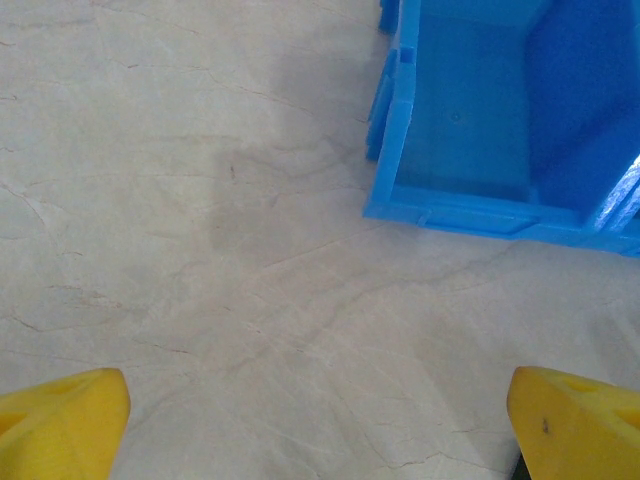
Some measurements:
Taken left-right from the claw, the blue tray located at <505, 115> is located 166 mm to the right.
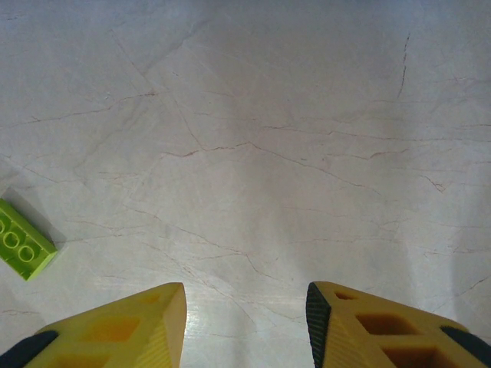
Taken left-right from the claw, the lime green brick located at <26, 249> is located 174 mm to the left.
